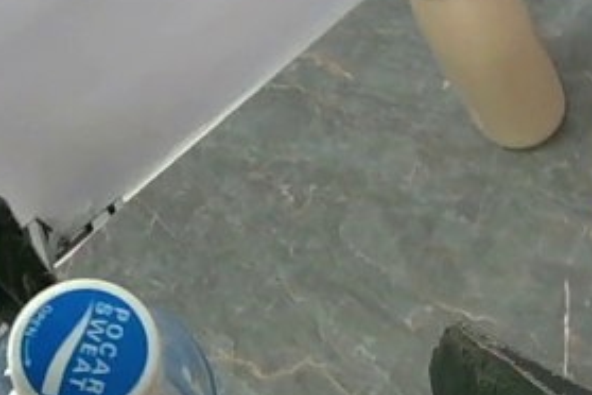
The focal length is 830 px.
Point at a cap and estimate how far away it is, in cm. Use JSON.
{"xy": [83, 351], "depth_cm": 16.0}
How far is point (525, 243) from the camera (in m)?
0.529
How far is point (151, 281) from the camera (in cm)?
71.6
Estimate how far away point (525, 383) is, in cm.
11.1
